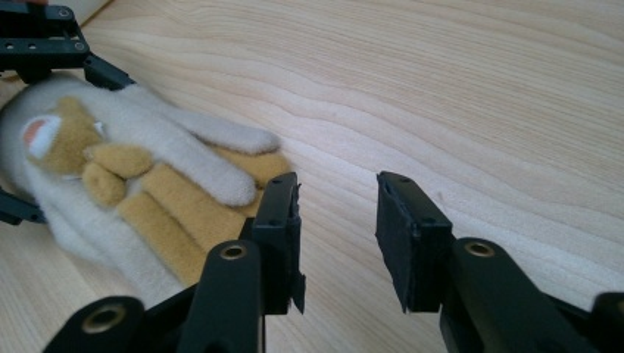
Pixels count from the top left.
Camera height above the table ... 15.0 cm
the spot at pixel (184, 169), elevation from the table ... 2.5 cm
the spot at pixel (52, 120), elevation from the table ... 5.2 cm
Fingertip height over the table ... 4.8 cm
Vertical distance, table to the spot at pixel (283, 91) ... 0.0 cm
